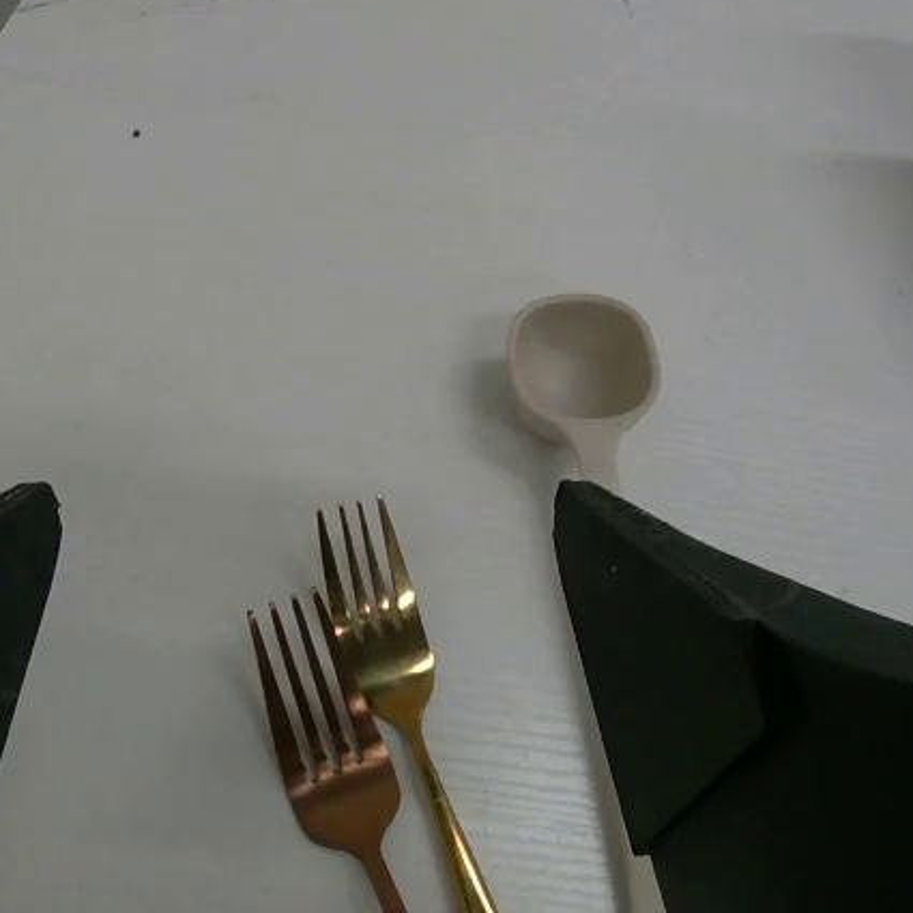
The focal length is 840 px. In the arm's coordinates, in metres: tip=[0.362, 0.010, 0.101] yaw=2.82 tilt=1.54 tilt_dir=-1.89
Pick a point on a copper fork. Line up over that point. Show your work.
Copper fork: pixel (342, 793)
Where the gripper would land: (299, 675)
Gap right in the picture ≈ 0.011 m
Gap up in the picture ≈ -0.028 m
Picture right, in the arm's axes = (cos(yaw), sin(yaw)) = (cos(2.82), sin(2.82)) = (-0.949, 0.316)
Picture up, in the arm's axes = (-sin(yaw), cos(yaw)) = (-0.316, -0.949)
Move = gap right · picture right + gap up · picture up = 0.011 · (-0.949, 0.316) + (-0.028) · (-0.316, -0.949) = (-0.002, 0.030) m
Goal = tip + move = (0.362, 0.010) + (-0.002, 0.030) = (0.360, 0.040) m
Length of the move = √((-0.002)² + 0.030²) = 0.030 m
Lined up to begin with (within 0.02 m)? 0.030 ≥ 0.02, so no
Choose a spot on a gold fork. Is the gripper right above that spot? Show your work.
Gold fork: pixel (381, 634)
Where the gripper would land: (299, 675)
Gap right in the picture ≈ 0.022 m
Gap up in the picture ≈ 0.010 m
Picture right, in the arm's axes = (cos(yaw), sin(yaw)) = (cos(2.82), sin(2.82)) = (-0.949, 0.316)
Picture up, in the arm's axes = (-sin(yaw), cos(yaw)) = (-0.316, -0.949)
Move = gap right · picture right + gap up · picture up = 0.022 · (-0.949, 0.316) + 0.010 · (-0.316, -0.949) = (-0.024, -0.003) m
Goal = tip + move = (0.362, 0.010) + (-0.024, -0.003) = (0.338, 0.007) m
Length of the move = √((-0.024)² + (-0.003)²) = 0.024 m
Lined up (within 0.02 m)? 0.024 ≥ 0.02, so no
